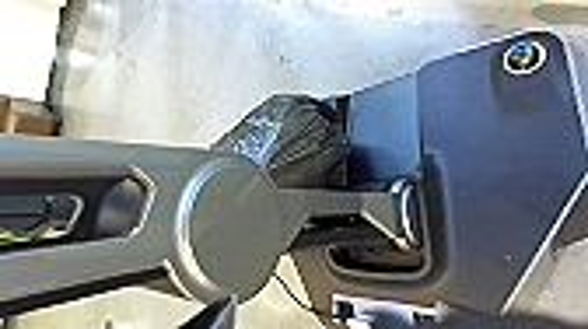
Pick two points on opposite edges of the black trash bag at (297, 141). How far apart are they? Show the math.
Actual span ~ 19.4 cm
Edges: (249, 114), (337, 164)
Apparent span = sqrt((337 - 249)**2 + (164 - 114)**2) = 101 px
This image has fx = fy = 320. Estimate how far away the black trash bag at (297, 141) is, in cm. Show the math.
Depth = focal length * actual span / apparent span = 320 * 19.4 / 101 = 61.5 cm
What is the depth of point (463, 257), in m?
0.526
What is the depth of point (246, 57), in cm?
138.3
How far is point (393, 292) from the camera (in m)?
0.590
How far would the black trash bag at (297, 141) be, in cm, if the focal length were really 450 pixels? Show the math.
Depth = focal length * actual span / apparent span = 450 * 19.4 / 101 = 86.4 cm
